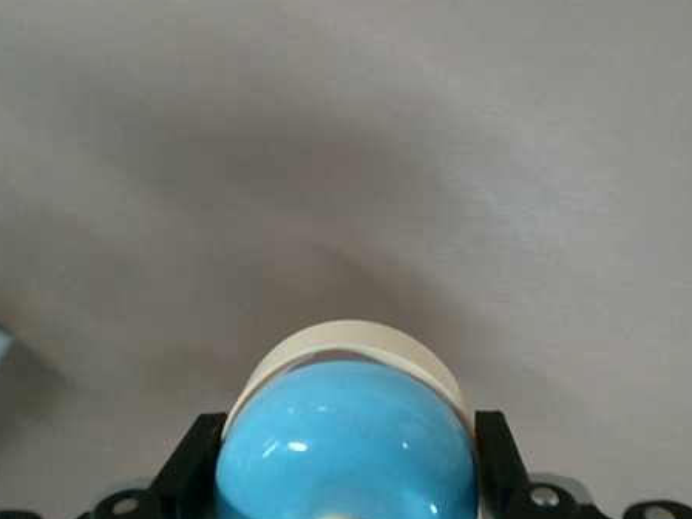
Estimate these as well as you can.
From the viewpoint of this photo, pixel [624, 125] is 8.0 inches away.
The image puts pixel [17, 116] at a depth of 8.5 inches.
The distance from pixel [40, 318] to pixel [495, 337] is 6.6 inches.
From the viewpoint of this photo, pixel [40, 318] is 9.0 inches away.
